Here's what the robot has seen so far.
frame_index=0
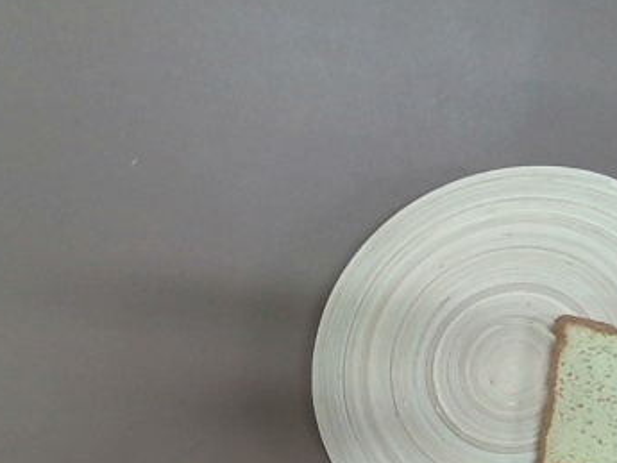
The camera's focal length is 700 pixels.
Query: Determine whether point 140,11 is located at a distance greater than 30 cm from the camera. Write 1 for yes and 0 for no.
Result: 1
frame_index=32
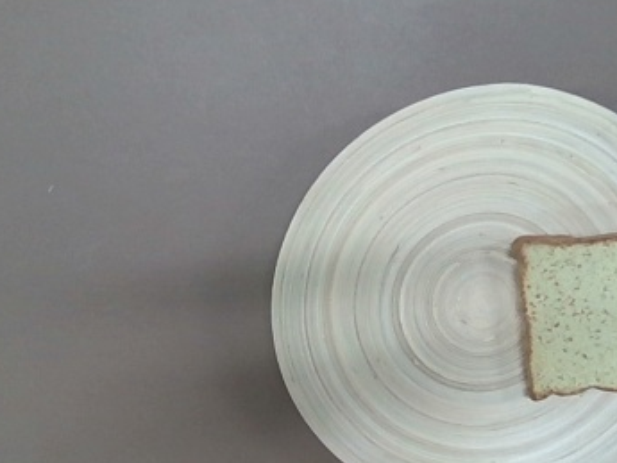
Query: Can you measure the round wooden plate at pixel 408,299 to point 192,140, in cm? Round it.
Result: 19 cm
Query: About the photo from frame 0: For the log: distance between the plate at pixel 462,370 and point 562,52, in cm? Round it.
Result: 24 cm
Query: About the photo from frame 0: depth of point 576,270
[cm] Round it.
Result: 48 cm
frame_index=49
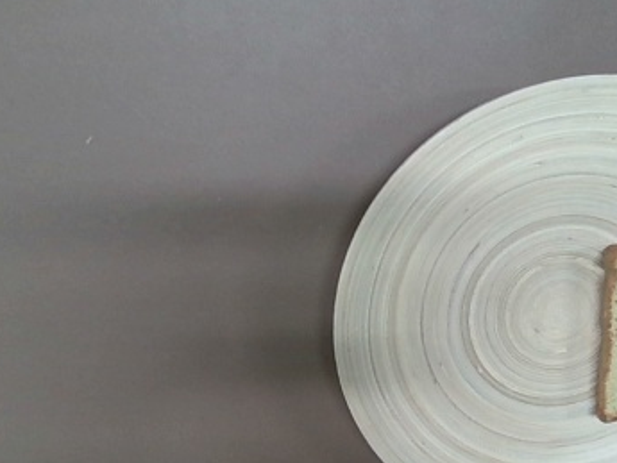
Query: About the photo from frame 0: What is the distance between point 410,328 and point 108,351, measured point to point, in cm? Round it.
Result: 23 cm
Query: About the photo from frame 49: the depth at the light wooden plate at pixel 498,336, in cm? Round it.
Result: 45 cm
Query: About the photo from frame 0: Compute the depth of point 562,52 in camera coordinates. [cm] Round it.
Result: 49 cm
